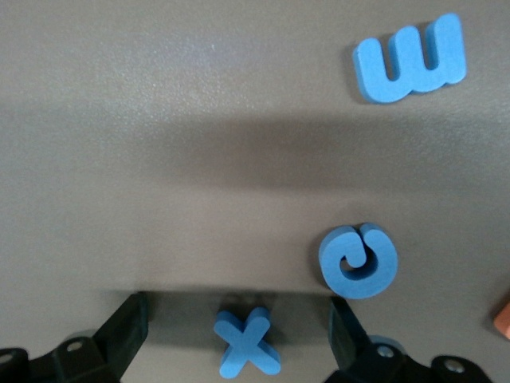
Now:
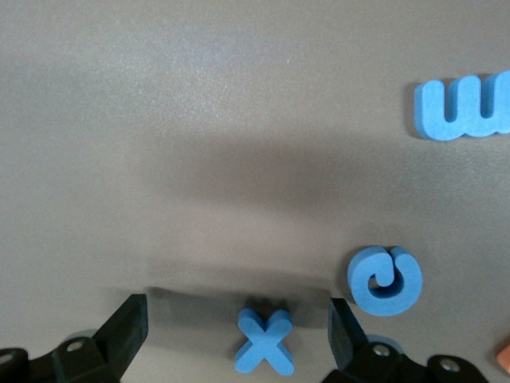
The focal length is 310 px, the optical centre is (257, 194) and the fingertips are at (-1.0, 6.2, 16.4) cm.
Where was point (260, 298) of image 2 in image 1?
[236, 297]
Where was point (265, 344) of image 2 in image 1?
[246, 345]
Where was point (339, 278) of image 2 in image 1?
[312, 265]
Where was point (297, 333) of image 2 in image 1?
[279, 329]
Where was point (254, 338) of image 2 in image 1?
[233, 341]
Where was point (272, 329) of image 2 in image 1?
[249, 330]
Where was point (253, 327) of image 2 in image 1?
[230, 330]
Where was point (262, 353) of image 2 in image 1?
[244, 355]
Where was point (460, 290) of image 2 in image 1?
[442, 258]
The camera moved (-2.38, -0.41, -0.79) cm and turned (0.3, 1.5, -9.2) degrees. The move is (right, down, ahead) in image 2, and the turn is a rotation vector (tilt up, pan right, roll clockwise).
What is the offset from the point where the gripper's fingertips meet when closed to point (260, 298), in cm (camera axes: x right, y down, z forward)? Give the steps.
In image 1: (236, 297)
Lens distortion: small
Without the rotation = (236, 297) rotated by (-0.3, -1.5, 9.2) degrees = (211, 294)
Parallax in x = 211 − 260 = -49 px
Pixels from centre = 211 − 257 = -46 px
Depth = (focal length × move right − pixels from centre × move ahead) ÷ parallax = (310 × (-2.38) − (-46) × (-0.79)) ÷ (-49) = (-737.8 − 36.34) ÷ (-49) = -774.14 ÷ (-49) = 15.8 cm
Right of the camera = (x − centre x) × depth ÷ focal length = (260 − 257) × 15.8 ÷ 310 = 0.2 cm
Down from the camera = (y − centre y) × depth ÷ focal length = (298 − 194) × 15.8 ÷ 310 = 5.3 cm
From the fingertips = (right, down, depth) − fingertips = (0.2, 5.3, 15.8) − (-1.0, 6.2, 16.4) = (1.2, -0.9, -0.6) cm
Is that point where the fingertips would close? yes
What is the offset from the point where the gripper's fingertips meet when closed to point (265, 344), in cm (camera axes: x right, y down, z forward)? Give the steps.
In image 1: (246, 345)
Lens distortion: small
Without the rotation = (246, 345) rotated by (-0.3, -1.5, 9.2) degrees = (214, 343)
Parallax in x = 214 − 265 = -51 px
Pixels from centre = 214 − 257 = -43 px
Depth = (focal length × move right − pixels from centre × move ahead) ÷ parallax = (310 × (-2.38) − (-43) × (-0.79)) ÷ (-51) = (-737.8 − 33.97) ÷ (-51) = -771.77 ÷ (-51) = 15.1 cm
Right of the camera = (x − centre x) × depth ÷ focal length = (265 − 257) × 15.1 ÷ 310 = 0.4 cm
Down from the camera = (y − centre y) × depth ÷ focal length = (344 − 194) × 15.1 ÷ 310 = 7.3 cm
From the fingertips = (right, down, depth) − fingertips = (0.4, 7.3, 15.1) − (-1.0, 6.2, 16.4) = (1.4, 1.1, -1.3) cm
Is that point where the fingertips would close? maybe
